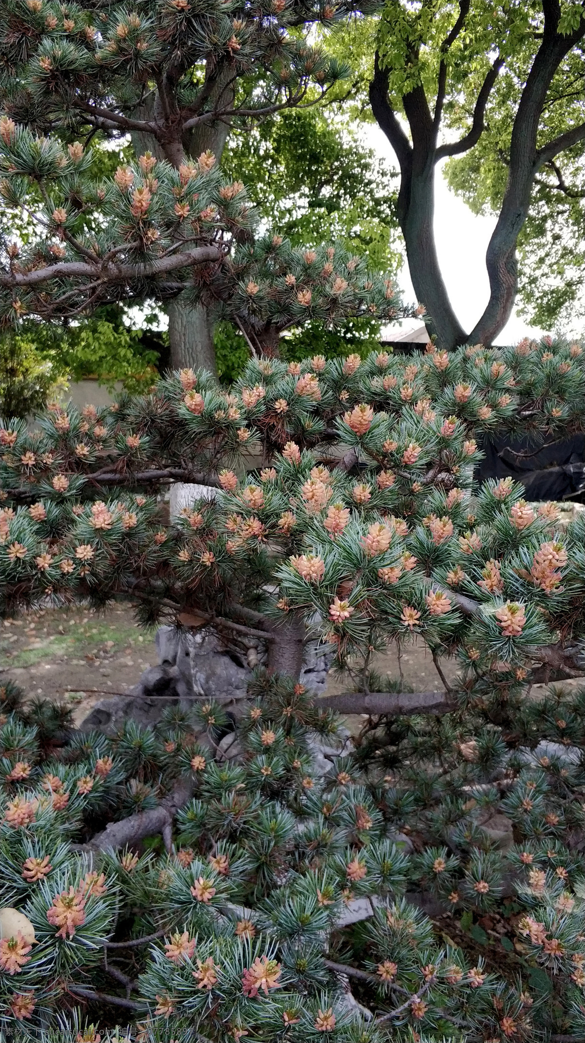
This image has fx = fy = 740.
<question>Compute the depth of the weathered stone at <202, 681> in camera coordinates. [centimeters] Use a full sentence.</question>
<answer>The photo places the weathered stone at <202, 681> at a depth of 224cm.</answer>
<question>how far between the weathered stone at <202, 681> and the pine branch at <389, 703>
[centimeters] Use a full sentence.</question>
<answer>The estimated distance from the pine branch at <389, 703> to the weathered stone at <202, 681> is 87cm.</answer>
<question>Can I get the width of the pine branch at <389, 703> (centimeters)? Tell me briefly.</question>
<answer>For the pine branch at <389, 703>, the width is 5cm.</answer>
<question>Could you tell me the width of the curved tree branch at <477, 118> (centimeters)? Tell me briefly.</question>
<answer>Measured across, the curved tree branch at <477, 118> comes to 8cm.</answer>
